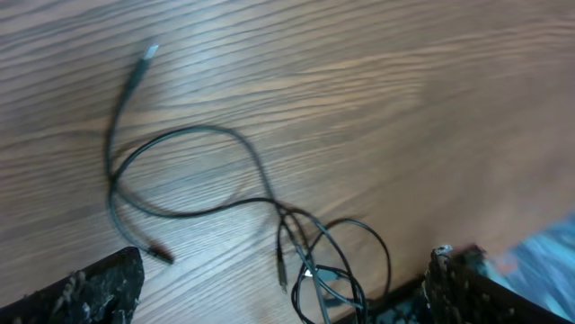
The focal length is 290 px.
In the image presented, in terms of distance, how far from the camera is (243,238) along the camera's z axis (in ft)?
1.093

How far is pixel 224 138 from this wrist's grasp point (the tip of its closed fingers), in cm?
21.2

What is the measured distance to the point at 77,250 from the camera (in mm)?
266

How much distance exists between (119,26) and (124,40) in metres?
0.010

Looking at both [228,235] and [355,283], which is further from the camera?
[355,283]

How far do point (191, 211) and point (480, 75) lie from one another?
1.376 ft

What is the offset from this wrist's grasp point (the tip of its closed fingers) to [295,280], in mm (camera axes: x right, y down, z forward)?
(10, 120, 287)

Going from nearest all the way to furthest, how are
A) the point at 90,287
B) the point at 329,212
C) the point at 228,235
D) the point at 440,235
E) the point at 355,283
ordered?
the point at 90,287 → the point at 228,235 → the point at 329,212 → the point at 355,283 → the point at 440,235

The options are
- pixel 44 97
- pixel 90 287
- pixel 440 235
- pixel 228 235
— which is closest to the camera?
pixel 90 287

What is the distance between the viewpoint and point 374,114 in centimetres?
35.4

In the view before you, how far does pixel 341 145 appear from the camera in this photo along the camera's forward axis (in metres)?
0.348

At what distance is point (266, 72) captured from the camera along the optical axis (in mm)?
287

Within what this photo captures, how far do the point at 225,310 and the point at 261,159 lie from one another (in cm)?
19.3

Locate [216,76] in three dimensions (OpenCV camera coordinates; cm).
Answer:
(-6.6, -8.0, 27.0)

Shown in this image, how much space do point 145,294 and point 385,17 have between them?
0.396 m

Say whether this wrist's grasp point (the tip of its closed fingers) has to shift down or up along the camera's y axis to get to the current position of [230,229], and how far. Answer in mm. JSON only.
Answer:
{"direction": "down", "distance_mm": 40}

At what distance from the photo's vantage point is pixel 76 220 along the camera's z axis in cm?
25.8

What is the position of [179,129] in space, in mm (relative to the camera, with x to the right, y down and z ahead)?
(-101, -31, 270)

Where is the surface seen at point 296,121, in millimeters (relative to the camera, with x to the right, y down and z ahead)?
(8, -45, 315)

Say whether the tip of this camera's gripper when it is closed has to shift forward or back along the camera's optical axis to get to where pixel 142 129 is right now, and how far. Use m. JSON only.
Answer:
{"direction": "forward", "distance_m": 0.163}

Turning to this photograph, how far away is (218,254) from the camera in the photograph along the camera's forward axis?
325mm

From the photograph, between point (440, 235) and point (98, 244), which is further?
point (440, 235)

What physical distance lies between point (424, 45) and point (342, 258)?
294mm

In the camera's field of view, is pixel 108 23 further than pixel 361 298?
No

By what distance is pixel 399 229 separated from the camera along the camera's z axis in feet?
1.420

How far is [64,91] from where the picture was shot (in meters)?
0.228

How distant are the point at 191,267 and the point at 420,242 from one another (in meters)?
0.349
